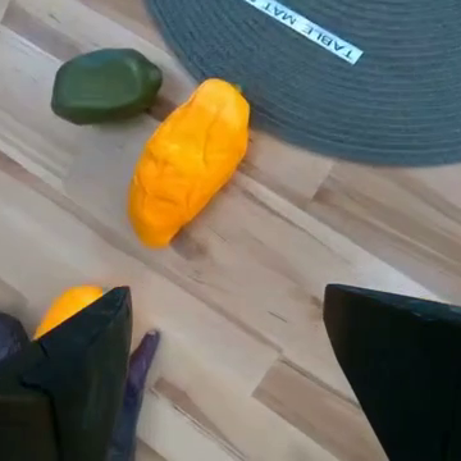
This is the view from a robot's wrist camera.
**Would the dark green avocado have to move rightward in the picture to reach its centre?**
Yes

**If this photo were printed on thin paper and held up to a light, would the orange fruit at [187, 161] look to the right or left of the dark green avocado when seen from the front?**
Right

